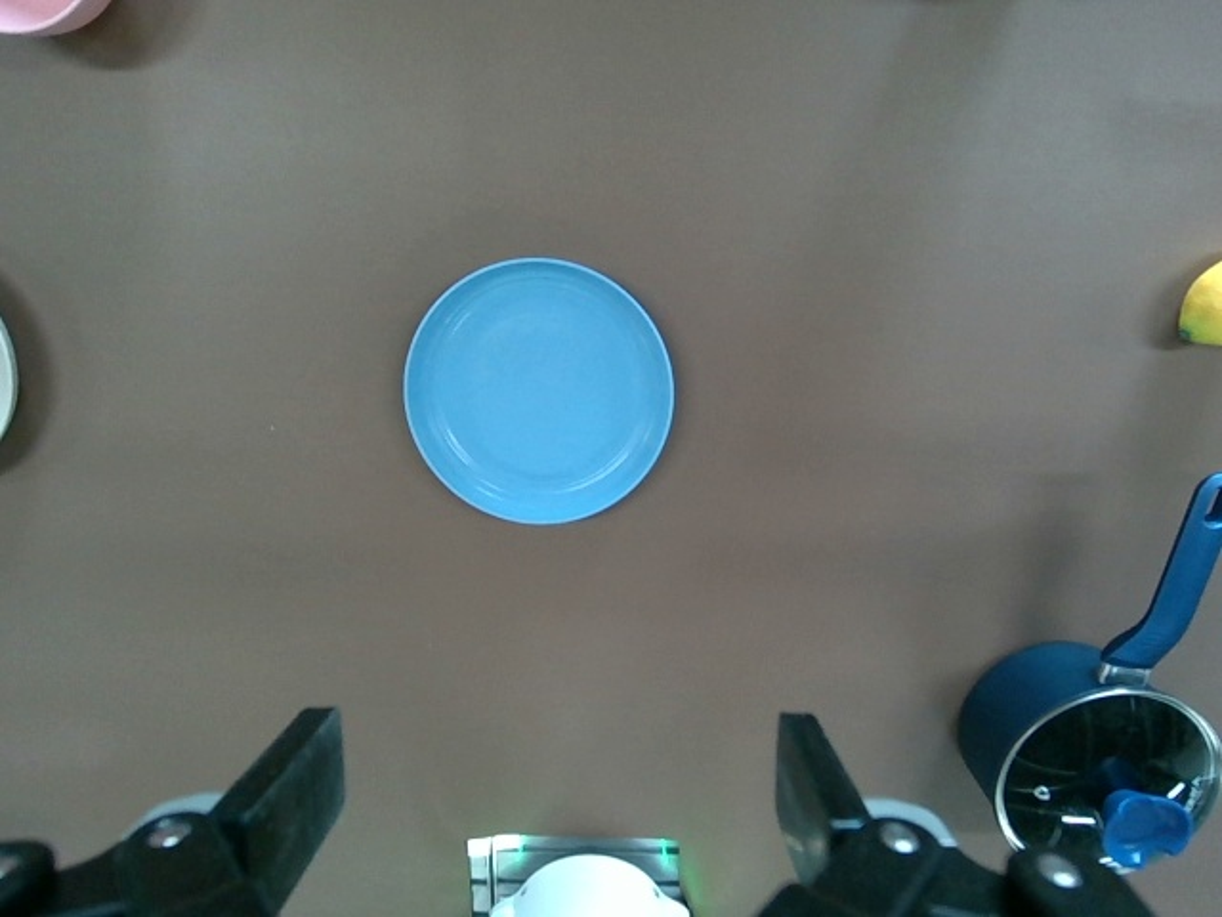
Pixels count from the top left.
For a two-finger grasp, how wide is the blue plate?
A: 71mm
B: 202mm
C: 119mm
B: 202mm

